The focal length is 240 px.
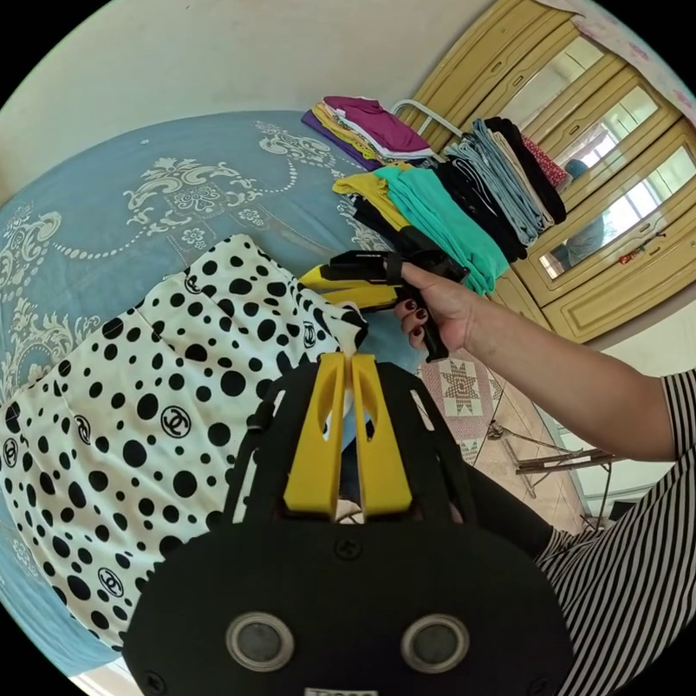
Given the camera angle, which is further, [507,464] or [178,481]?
[507,464]

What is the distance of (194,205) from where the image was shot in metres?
0.404

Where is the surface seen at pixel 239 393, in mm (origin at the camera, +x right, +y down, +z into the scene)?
(-146, 60, 304)

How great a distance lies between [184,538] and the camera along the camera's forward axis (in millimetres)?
186

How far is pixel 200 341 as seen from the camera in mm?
301

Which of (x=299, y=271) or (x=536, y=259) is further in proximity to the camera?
(x=536, y=259)

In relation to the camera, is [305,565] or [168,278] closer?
[305,565]

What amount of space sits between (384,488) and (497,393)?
1821 millimetres

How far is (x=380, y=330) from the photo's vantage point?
17.56 inches

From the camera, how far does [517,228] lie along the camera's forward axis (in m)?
0.657

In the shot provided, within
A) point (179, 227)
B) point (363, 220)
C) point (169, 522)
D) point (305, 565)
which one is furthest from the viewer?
point (363, 220)

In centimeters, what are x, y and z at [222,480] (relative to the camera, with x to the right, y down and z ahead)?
(-15.5, 16.0, 24.6)

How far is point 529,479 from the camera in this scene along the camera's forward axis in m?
1.319

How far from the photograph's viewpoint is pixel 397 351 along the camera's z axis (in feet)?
1.455

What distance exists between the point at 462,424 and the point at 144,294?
1.467 metres

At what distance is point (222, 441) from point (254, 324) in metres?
0.167

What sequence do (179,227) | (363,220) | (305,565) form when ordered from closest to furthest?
(305,565), (179,227), (363,220)

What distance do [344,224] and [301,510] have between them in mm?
607

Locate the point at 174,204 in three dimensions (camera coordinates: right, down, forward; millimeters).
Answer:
(-362, -307, 385)

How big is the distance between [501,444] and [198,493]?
1724 millimetres

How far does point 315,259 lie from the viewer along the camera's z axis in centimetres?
46.7

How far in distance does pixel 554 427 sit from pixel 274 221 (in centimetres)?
258.1

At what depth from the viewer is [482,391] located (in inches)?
56.57
